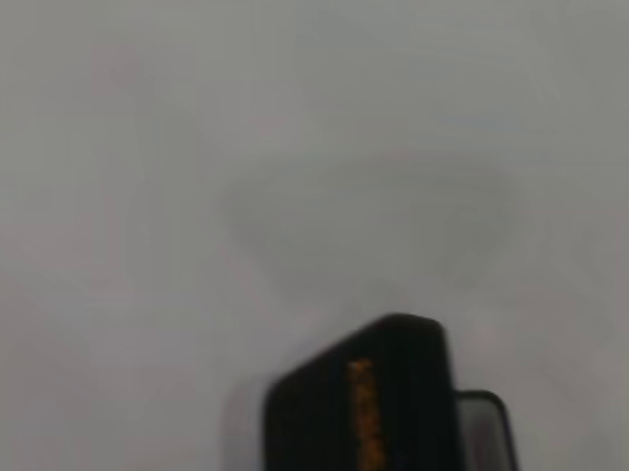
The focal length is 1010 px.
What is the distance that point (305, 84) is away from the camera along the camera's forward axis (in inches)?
15.79

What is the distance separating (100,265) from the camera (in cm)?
34.3

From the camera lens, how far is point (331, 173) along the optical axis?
0.381 meters

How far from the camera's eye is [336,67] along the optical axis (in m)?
0.408

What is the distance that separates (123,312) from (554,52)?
219mm

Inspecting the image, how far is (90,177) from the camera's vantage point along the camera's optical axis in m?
0.360

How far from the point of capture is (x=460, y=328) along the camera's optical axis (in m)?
0.357

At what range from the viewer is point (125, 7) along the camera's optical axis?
0.404 metres

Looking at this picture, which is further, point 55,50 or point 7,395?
point 55,50

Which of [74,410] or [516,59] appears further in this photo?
[516,59]

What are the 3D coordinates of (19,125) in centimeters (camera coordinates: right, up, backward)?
(-10.7, 4.0, -36.6)

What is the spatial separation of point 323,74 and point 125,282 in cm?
12.3

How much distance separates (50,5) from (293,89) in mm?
101

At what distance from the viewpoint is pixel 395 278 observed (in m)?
0.362

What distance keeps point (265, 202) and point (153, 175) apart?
0.042 m

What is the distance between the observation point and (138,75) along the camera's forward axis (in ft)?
1.272

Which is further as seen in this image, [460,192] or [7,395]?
[460,192]

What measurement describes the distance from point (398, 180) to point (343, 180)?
0.85 inches

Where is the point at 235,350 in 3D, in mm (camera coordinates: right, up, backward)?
(-26, -38, -337)

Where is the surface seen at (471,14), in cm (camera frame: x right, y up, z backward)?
(6.8, 9.6, -43.8)

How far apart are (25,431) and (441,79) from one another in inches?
8.45
